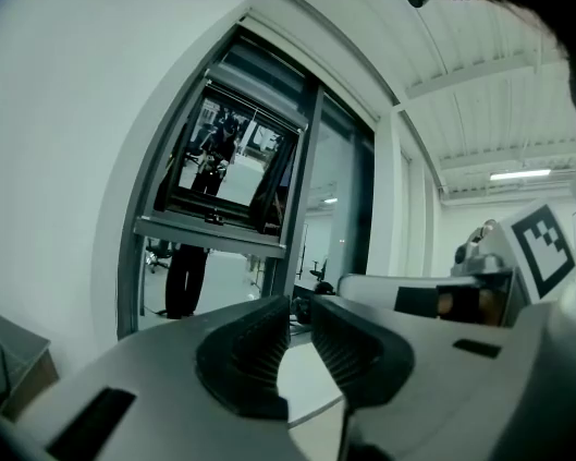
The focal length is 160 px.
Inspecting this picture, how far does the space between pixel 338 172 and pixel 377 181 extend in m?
0.385

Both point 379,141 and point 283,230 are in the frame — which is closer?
point 283,230

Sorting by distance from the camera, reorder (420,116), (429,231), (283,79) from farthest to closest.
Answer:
1. (429,231)
2. (420,116)
3. (283,79)

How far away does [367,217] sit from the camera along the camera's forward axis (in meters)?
1.728

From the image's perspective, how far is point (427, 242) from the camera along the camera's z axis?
2266 millimetres

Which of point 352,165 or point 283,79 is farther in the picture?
point 352,165

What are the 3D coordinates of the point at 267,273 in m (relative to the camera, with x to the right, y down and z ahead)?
(-0.131, 0.269, 1.032)

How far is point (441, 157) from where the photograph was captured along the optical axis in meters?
1.924

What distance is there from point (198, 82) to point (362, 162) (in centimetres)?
169.9

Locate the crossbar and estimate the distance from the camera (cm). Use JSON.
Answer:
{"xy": [209, 227], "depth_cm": 71.7}

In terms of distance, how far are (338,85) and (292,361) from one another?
205.9cm

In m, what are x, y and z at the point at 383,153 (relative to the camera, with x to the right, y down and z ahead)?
(0.930, -0.740, 1.336)

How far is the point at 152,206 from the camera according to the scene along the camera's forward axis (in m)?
0.572

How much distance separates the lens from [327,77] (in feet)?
3.202

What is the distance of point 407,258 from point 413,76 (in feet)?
6.992

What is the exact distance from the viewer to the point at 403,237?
5.876 feet

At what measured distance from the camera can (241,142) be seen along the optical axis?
2.633 ft

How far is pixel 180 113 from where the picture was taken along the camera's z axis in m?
0.579
